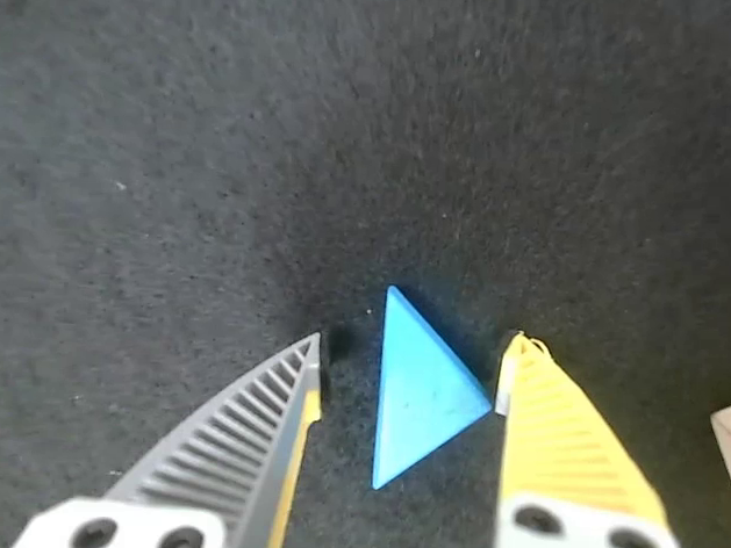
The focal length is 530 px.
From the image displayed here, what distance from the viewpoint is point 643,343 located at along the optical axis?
10.4 cm

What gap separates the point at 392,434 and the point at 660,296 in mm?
60

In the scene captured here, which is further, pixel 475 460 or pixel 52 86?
pixel 475 460

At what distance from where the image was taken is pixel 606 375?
0.11 metres

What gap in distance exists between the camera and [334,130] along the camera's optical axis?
9.4cm

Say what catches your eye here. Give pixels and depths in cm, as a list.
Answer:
- black-covered bench (169, 171): 9.8 cm
- table cloth (227, 136): 9.5 cm

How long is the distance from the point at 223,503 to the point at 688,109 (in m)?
0.10

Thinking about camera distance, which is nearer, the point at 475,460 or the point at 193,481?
the point at 193,481

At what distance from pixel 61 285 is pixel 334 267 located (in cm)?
5.7

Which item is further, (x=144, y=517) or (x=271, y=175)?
(x=271, y=175)

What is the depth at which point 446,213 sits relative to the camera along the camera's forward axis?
0.319 ft

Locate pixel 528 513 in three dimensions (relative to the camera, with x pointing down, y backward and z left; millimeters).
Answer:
(33, -74, -22)

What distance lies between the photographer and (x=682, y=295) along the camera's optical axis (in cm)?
10.0

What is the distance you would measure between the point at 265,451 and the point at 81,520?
0.092ft

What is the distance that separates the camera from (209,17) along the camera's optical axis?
89 millimetres

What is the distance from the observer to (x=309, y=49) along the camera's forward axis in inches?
3.53

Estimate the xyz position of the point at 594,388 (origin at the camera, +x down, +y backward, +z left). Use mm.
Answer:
(23, -110, -47)

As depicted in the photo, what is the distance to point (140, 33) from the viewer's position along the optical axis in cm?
9.1
